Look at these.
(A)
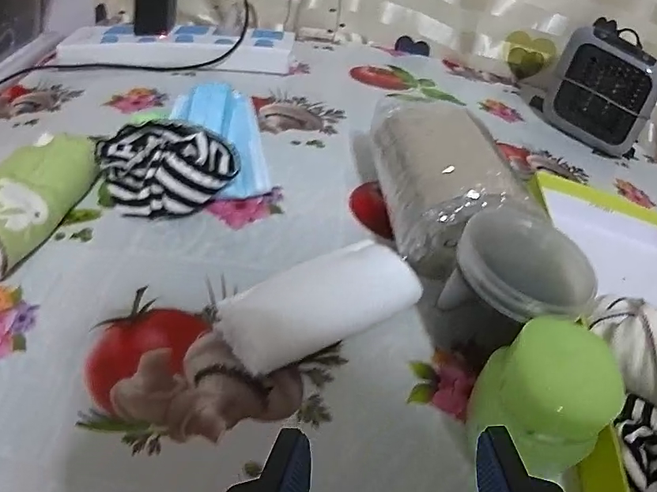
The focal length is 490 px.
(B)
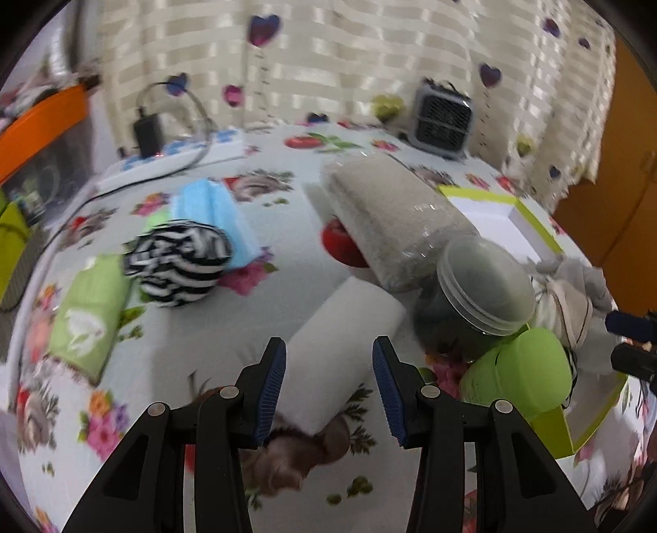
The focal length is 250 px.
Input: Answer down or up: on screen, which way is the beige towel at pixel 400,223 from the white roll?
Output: up
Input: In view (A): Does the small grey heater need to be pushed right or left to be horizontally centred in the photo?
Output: left
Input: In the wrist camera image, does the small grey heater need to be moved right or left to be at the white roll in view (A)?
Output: left
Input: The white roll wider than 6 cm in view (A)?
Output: no
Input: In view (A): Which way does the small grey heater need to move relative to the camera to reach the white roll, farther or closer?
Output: closer
